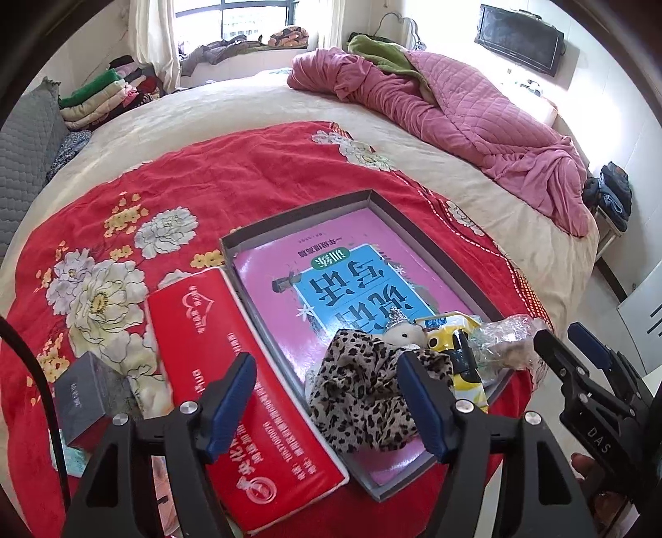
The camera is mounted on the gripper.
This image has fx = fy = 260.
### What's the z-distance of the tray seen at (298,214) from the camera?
roughly 31.1 centimeters

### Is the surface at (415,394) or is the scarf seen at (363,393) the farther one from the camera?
the scarf seen at (363,393)

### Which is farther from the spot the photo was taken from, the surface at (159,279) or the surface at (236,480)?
the surface at (159,279)

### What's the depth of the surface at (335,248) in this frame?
roughly 31.0 centimeters

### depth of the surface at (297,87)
roughly 83.7 centimeters

